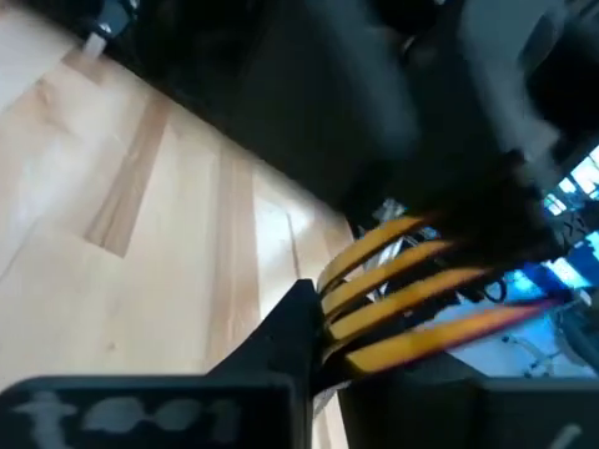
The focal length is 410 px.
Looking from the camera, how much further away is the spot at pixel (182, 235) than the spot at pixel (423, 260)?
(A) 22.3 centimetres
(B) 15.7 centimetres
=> (B) 15.7 centimetres
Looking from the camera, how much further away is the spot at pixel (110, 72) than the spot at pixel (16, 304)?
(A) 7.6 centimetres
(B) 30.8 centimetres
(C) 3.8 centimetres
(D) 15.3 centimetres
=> (D) 15.3 centimetres
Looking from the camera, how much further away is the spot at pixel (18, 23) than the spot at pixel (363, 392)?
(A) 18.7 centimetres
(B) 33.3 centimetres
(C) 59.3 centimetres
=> (A) 18.7 centimetres
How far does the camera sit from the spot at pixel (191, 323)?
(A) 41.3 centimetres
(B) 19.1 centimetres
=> (B) 19.1 centimetres
